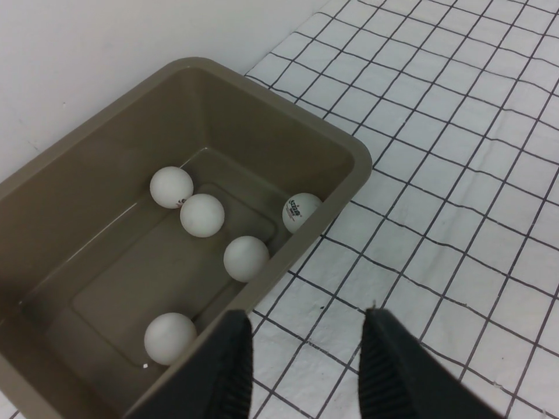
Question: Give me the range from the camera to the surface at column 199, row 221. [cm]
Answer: ~47.0 centimetres.

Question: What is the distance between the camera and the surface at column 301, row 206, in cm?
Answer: ~46.1 centimetres.

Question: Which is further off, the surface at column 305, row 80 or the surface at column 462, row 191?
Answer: The surface at column 305, row 80.

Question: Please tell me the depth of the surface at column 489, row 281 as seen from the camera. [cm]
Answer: ~45.2 centimetres.

